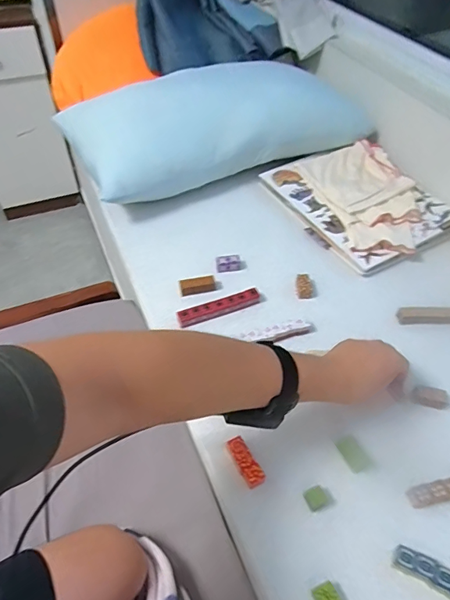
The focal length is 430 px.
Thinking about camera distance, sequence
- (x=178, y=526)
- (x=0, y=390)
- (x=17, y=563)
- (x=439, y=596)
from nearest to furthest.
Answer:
1. (x=0, y=390)
2. (x=439, y=596)
3. (x=17, y=563)
4. (x=178, y=526)

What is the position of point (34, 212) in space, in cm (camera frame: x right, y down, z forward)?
(-100.0, -45.8, 225.8)

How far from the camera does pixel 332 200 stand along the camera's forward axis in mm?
900

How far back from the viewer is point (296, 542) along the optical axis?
50.6 centimetres

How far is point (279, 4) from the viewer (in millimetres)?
1168

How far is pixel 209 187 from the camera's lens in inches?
38.18

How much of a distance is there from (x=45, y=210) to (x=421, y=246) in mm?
1982

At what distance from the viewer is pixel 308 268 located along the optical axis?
31.87 inches

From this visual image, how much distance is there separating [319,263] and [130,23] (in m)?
0.932

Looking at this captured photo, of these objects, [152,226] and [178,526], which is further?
[152,226]

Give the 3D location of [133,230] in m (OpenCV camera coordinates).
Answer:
(-0.194, -0.147, 0.913)

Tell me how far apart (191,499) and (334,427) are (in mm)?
305

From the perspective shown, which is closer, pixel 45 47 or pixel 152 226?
pixel 152 226

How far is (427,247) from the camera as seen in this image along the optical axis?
0.858m

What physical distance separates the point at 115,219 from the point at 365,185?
1.740 ft

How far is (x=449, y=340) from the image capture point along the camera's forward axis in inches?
27.39

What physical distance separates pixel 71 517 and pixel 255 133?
0.835 meters

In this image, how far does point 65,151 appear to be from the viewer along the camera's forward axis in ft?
6.821

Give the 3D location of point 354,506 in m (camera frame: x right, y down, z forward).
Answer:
(0.158, 0.251, 0.525)

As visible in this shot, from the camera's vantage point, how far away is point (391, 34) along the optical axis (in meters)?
1.031

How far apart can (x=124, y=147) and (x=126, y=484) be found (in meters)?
0.672

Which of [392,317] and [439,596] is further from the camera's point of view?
[392,317]

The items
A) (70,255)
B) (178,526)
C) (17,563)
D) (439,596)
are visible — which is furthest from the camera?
(70,255)
